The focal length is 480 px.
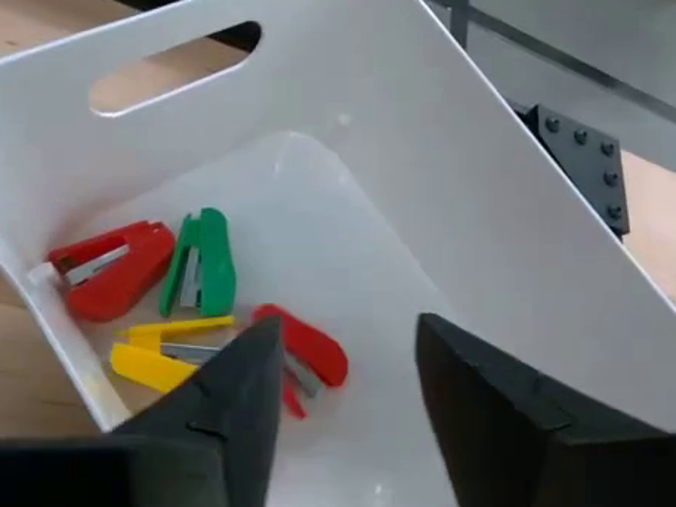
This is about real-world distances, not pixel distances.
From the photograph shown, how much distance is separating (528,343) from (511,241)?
44 millimetres

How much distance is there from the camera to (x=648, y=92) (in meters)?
2.04

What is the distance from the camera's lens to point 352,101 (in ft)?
0.62

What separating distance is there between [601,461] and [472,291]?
149mm

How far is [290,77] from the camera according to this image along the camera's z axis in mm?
176

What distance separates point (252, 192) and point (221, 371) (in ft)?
0.43

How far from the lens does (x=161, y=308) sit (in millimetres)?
164

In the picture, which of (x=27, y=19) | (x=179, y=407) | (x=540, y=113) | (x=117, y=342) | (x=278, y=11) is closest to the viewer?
(x=179, y=407)

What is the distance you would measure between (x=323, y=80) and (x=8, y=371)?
0.15 metres

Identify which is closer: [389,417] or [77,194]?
[77,194]

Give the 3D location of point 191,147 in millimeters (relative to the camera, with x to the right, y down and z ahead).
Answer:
(-55, -40, 177)

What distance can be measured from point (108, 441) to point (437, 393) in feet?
0.23

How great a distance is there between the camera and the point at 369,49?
166mm

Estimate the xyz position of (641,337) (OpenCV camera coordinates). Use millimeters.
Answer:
(91, 25, 148)

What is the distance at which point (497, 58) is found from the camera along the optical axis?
1701 mm

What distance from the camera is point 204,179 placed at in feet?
0.63

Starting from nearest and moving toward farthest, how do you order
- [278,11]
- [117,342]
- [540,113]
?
[278,11] → [117,342] → [540,113]

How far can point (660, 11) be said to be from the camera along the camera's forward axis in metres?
2.30

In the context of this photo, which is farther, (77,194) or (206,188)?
(206,188)

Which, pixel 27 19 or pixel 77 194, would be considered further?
pixel 27 19

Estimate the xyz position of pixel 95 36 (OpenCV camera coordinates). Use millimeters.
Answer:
(-58, -52, 110)

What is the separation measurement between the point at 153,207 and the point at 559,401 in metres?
0.16

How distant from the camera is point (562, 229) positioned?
15.1 centimetres
